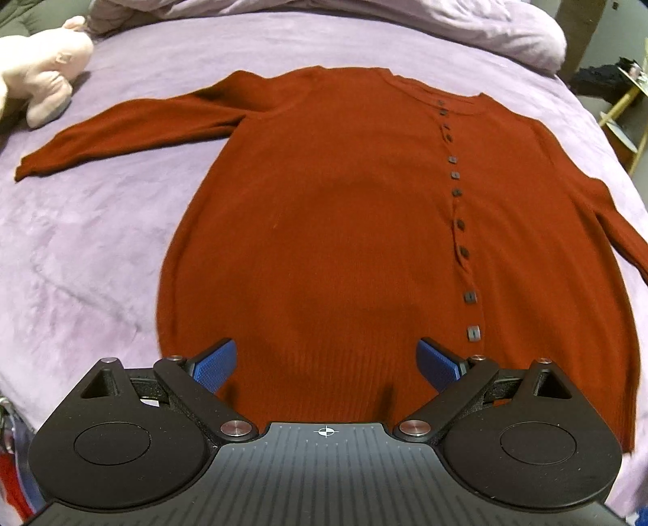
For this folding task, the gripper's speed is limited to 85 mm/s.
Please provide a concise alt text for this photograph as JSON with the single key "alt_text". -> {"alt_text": "A rust-coloured cardigan spread out on a pale purple bed, seen above a robotic gripper with two jaws."}
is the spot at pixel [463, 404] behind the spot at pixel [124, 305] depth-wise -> no
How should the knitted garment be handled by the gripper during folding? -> It should be grasped gently by the edge of the fabric, avoiding pulling on the buttons or stretching the knit.
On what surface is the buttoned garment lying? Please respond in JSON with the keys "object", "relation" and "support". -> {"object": "buttoned garment", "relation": "on", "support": "bed"}
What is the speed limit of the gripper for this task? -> The gripper's speed is limited to 85 mm/s.
